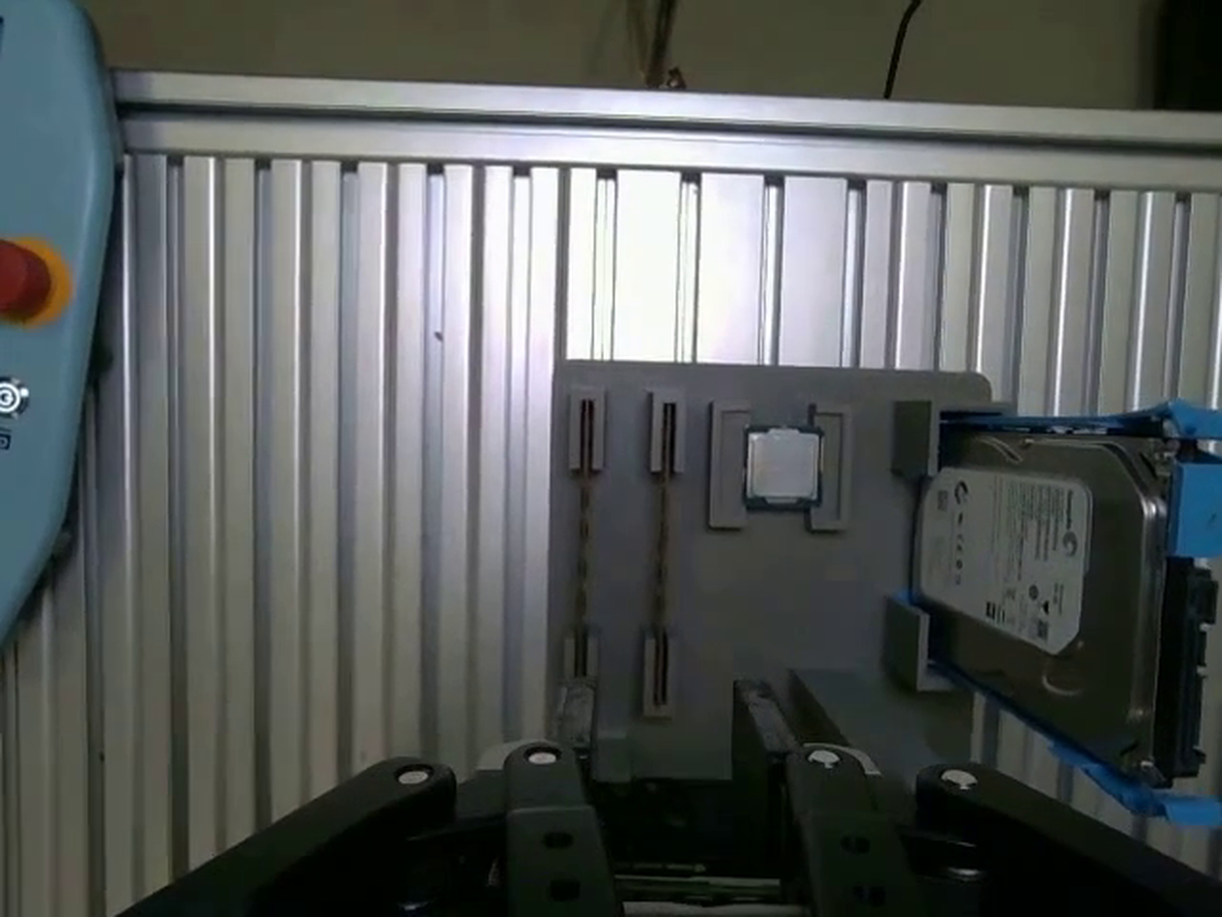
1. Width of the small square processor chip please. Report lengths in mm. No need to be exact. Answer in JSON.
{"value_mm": 34}
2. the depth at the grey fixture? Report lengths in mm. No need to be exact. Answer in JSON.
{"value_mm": 357}
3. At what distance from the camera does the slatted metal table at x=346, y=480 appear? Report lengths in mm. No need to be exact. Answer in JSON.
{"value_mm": 356}
